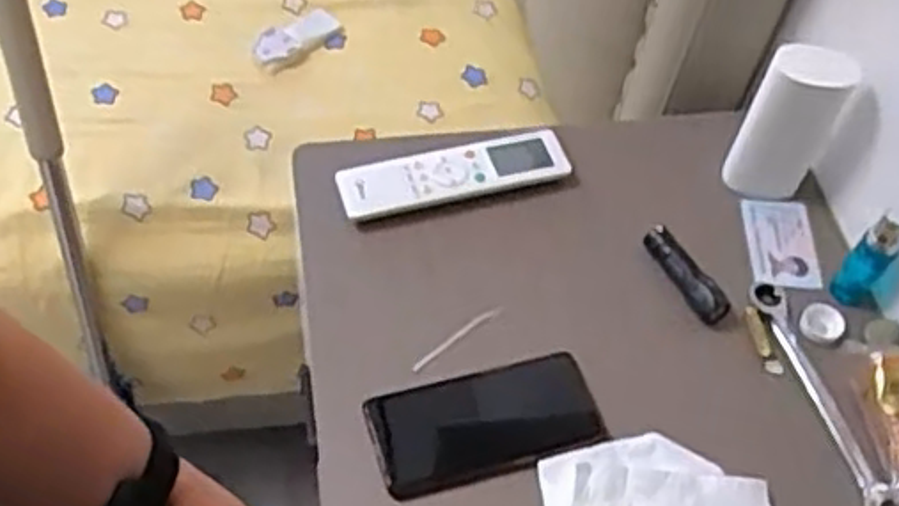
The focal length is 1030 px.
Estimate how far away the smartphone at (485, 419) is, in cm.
74.7
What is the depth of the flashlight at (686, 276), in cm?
81.6
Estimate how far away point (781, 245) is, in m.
0.866
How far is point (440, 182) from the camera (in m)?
0.869
